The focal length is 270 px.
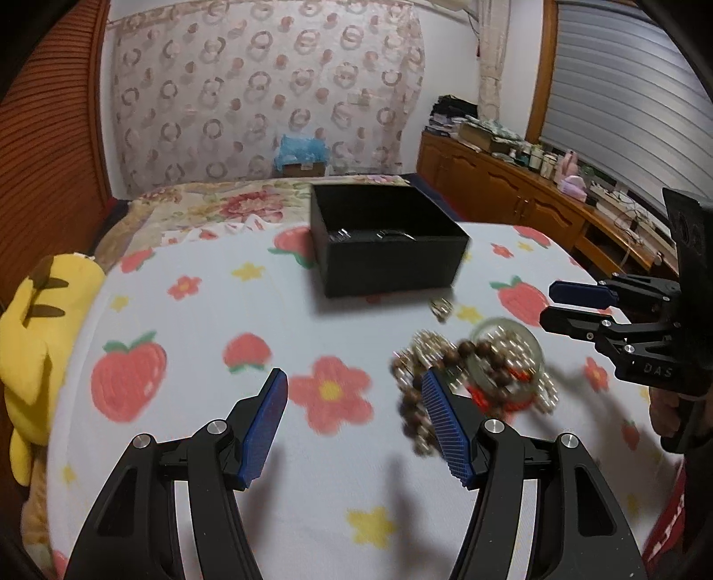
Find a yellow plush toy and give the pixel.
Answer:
(40, 335)

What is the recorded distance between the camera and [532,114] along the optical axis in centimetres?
126.9

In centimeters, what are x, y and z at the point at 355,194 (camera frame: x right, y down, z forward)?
(0.0, -12.4, 29.7)

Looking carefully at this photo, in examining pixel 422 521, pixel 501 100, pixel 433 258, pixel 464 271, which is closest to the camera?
pixel 422 521

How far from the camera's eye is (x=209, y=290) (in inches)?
8.92

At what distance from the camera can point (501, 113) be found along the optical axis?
1523mm

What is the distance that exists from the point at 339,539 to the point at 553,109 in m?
2.256

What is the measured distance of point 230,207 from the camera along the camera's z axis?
0.990 m

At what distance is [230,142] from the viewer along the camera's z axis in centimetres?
154.8

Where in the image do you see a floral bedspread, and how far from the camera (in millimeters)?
(214, 205), 993 millimeters

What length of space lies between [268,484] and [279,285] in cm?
16.8

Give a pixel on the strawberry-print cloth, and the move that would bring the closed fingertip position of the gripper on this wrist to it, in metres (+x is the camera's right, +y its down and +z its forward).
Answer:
[201, 339], offset (-0.119, -0.007, 0.056)

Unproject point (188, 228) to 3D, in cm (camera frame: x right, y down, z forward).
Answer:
(-58.8, -26.5, 80.8)

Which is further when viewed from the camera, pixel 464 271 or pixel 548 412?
pixel 464 271

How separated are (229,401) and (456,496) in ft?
0.500

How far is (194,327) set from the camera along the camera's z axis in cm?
19.4

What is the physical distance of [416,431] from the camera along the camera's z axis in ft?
0.505

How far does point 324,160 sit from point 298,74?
70.2 centimetres

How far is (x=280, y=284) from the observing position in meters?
0.241

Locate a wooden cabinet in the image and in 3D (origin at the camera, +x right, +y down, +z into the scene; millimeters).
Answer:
(513, 192), at (895, -634, 1288)

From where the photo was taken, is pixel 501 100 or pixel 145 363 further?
pixel 501 100
